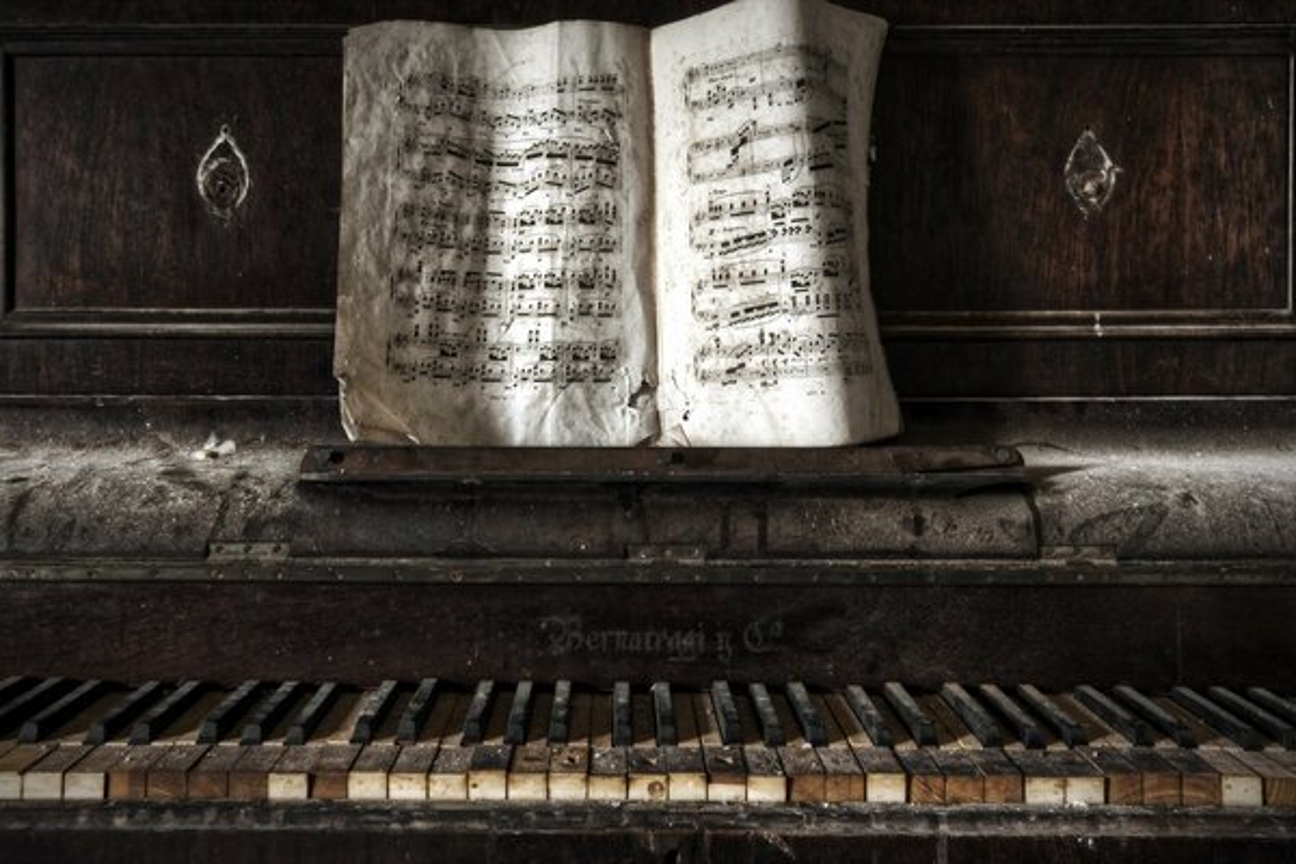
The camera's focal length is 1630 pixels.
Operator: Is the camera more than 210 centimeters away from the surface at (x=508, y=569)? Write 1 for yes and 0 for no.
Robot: 0
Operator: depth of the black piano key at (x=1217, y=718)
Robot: around 103.6 centimeters
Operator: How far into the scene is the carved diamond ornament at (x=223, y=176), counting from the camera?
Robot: around 128.0 centimeters
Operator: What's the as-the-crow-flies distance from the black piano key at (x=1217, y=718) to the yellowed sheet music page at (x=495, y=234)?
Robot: around 60.5 centimeters
